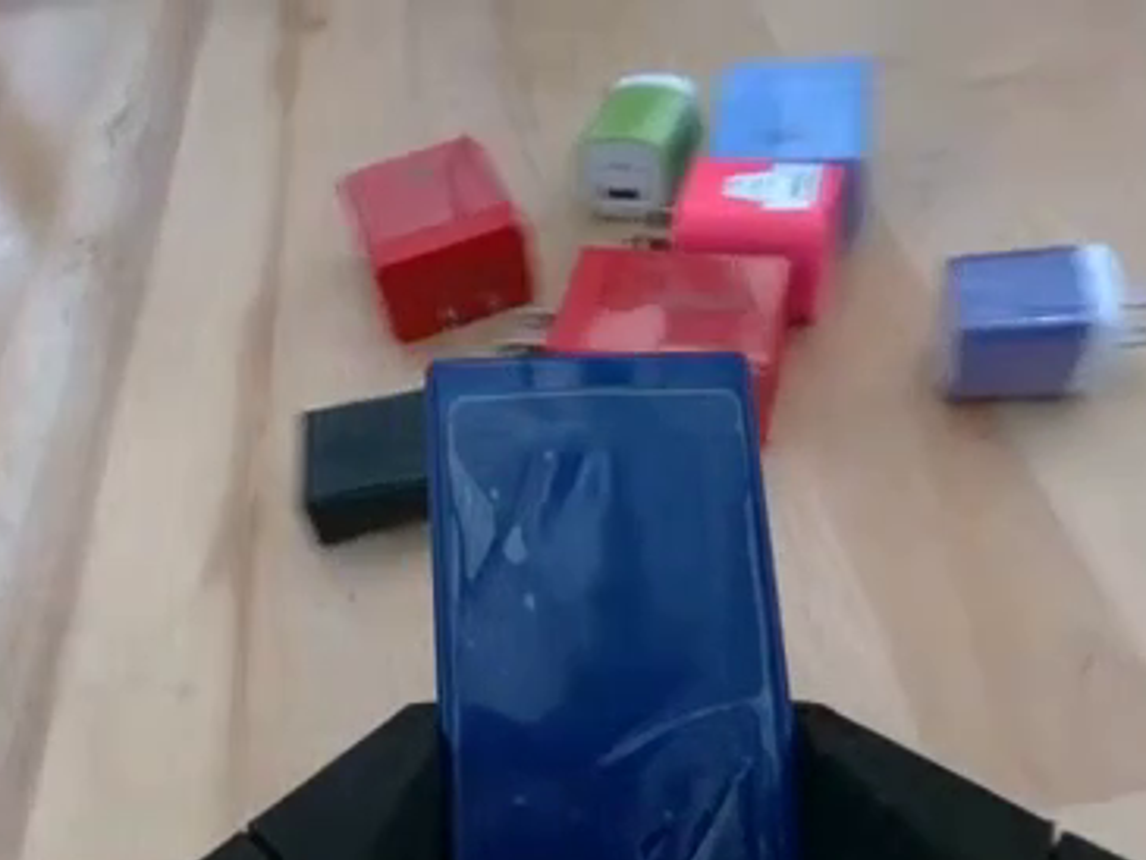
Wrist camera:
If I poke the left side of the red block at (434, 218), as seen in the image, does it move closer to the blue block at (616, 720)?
yes
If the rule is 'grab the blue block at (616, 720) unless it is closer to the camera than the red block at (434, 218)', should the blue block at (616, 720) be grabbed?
no
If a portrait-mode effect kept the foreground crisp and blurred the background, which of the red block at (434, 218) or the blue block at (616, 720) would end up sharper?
the blue block
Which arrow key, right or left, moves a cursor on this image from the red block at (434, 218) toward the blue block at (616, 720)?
right
